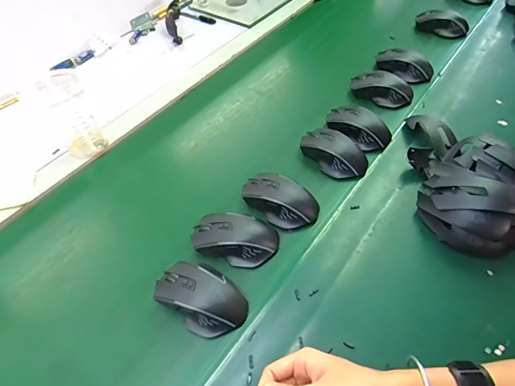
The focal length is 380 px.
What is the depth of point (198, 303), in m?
0.447
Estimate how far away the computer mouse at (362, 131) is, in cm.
64.9
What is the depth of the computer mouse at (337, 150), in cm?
61.5
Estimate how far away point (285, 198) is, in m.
0.540
